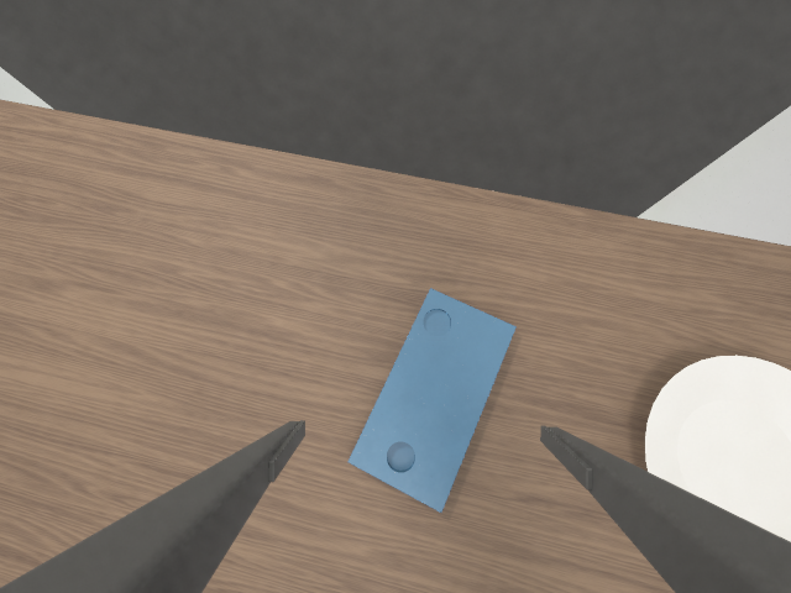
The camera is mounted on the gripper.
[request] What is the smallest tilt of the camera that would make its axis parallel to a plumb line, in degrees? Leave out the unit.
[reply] 15
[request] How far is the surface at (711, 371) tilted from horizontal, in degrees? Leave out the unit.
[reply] 28
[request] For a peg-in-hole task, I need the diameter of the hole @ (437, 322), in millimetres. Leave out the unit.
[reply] 27
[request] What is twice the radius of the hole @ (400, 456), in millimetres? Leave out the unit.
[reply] 26
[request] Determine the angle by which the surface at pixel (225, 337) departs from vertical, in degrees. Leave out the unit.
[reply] 90
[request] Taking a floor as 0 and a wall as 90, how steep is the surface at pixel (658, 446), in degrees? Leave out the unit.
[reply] 28
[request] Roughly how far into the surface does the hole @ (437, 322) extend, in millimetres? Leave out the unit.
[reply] 4
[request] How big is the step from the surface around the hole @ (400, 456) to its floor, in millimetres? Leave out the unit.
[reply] 8
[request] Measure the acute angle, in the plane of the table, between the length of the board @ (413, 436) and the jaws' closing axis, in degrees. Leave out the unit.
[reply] 65
